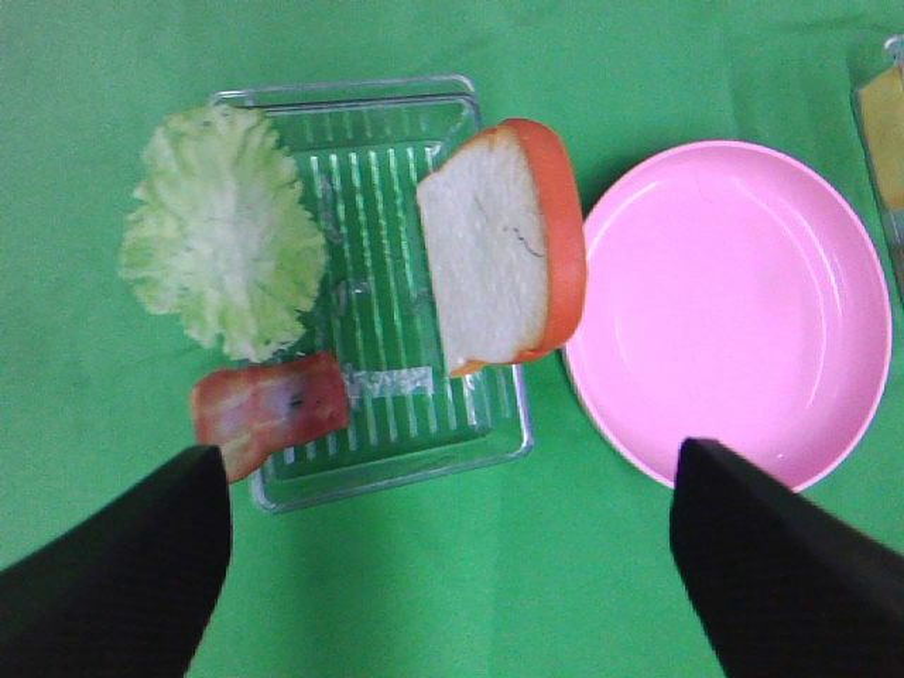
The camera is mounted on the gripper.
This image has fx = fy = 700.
(1) In the photo, does the lettuce leaf appear to the left of the hand?
Solution: yes
(2) Q: lateral offset of the plate at (x=736, y=325) from the end effector's fingertips.
Solution: Looks like 0.180 m right.
(3) Would a move to the left bring the gripper in line with the bread at (x=500, y=205)?
Solution: no
(4) Looking down the gripper's axis, how far ahead of the tips is the bread at (x=500, y=205)?
Solution: It's 0.188 m.
(5) how far away is the lettuce leaf from the camera in this shot
Solution: The camera is 0.311 m from the lettuce leaf.
(6) If we only count the gripper's forward direction, how far is the plate at (x=736, y=325) from the fingertips?
Solution: The plate at (x=736, y=325): 0.292 m.
